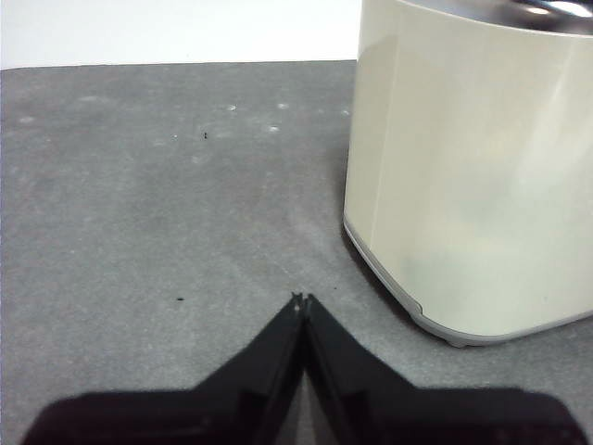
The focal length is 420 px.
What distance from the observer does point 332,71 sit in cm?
63.3

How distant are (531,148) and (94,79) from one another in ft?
1.98

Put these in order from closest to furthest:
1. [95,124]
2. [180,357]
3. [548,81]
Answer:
[548,81] < [180,357] < [95,124]

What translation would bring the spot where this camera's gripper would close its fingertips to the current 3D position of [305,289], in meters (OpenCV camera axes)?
(0.000, 0.014, 0.151)

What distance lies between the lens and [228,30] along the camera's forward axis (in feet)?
2.12

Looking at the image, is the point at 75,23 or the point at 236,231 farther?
the point at 75,23

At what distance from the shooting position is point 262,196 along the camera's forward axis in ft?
1.19

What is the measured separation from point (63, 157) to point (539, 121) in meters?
0.41

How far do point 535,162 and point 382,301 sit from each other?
13.3cm

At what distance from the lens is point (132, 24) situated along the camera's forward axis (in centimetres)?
61.7

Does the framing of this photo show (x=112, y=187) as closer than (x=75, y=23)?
Yes

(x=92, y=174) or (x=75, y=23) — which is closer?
(x=92, y=174)

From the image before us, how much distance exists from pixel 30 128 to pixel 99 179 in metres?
0.16

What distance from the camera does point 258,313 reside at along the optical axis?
0.26 meters

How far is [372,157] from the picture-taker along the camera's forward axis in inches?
9.29

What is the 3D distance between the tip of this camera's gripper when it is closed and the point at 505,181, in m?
0.10

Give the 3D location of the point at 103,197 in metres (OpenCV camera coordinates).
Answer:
(-0.169, -0.021, 0.356)

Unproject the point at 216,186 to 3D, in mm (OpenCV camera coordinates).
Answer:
(-77, -32, 372)

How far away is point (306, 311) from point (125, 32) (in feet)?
2.12

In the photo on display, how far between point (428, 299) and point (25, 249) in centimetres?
27.7

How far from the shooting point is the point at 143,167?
0.40 m

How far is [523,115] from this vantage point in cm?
15.4

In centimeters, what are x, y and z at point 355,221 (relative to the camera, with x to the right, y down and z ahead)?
(3.4, -0.1, 27.8)

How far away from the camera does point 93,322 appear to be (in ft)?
0.82

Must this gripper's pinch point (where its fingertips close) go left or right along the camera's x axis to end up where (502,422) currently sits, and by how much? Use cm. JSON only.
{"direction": "right", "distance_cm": 2.3}

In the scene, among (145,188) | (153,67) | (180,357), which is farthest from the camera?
(153,67)

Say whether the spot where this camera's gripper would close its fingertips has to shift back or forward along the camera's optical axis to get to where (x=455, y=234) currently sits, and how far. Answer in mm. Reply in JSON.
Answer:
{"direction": "forward", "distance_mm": 70}
